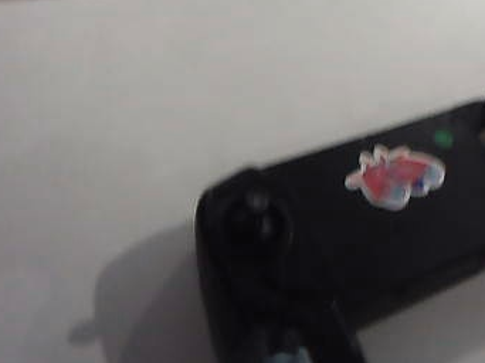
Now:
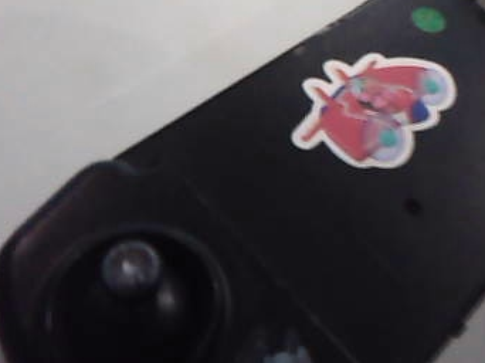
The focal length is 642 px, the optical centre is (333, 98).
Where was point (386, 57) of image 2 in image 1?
[410, 152]
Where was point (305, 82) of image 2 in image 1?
[363, 155]
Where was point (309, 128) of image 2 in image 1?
[355, 180]
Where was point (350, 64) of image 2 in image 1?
[389, 152]
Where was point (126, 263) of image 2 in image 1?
[263, 195]
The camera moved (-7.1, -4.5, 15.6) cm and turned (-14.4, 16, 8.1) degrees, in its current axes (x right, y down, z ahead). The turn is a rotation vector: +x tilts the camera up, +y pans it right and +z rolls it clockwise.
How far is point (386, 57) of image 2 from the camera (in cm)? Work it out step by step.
Match in image 1: (410, 152)
Lens distortion: small
Without the rotation = (410, 152) rotated by (14.4, -16, -8.1) degrees = (224, -10)
Shift in x = 224 - 386 = -162 px
Pixels from centre = 224 - 333 = -109 px
Depth = (focal length · move right - pixels from centre · move ahead) / shift = (642 · (-7.1) - (-109) · 15.6) / (-162) = (-4558.2 - (-1700.4)) / (-162) = -2857.8 / (-162) = 17.6 cm
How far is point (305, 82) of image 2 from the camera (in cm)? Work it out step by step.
Match in image 1: (363, 155)
Lens distortion: small
Without the rotation = (363, 155) rotated by (14.4, -16, -8.1) degrees = (176, 0)
Shift in x = 176 - 305 = -129 px
Pixels from centre = 176 - 333 = -157 px
Depth = (focal length · move right - pixels from centre · move ahead) / shift = (642 · (-7.1) - (-157) · 15.6) / (-129) = (-4558.2 - (-2449.2)) / (-129) = -2109 / (-129) = 16.3 cm
